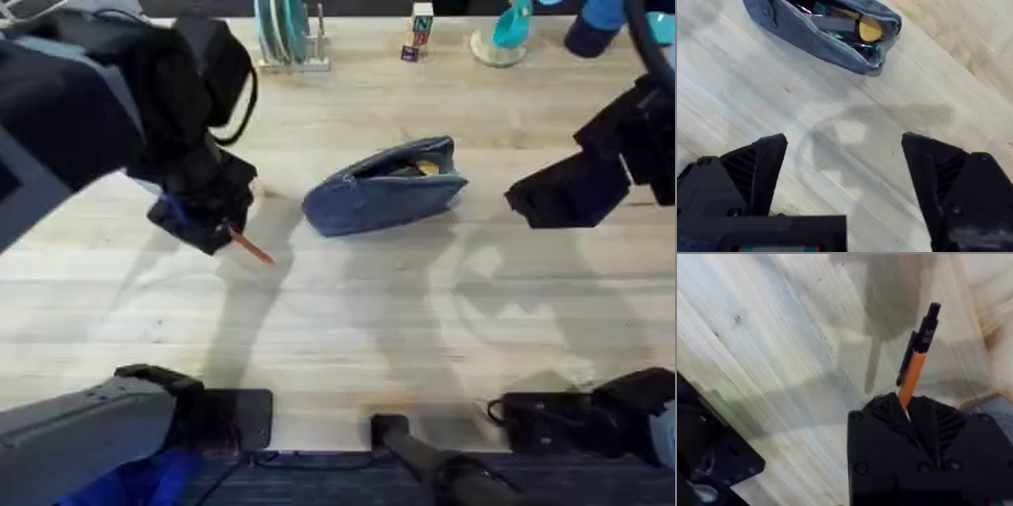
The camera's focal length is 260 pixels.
**camera to the bag at (823,34) distance pls
(A) 323 mm (B) 554 mm**
A

**Depth-wise, how much farther is the spot at (853,122) than the spot at (793,33)?
(A) 210 mm (B) 67 mm (C) 372 mm (D) 118 mm**
B

**I want to know how far the spot at (806,82) is from the camera.
(A) 229 mm (B) 417 mm (C) 69 mm (D) 125 mm**
B

**What's the depth of the spot at (835,29) in this frame?
(A) 177 mm (B) 369 mm**
B

**Does the spot at (697,110) sit beyond the 300 mm mark from the camera?
(A) No (B) Yes**
B

**Compute the depth of the spot at (832,50) in camera coordinates.
(A) 133 mm (B) 84 mm (C) 212 mm (D) 336 mm**
D

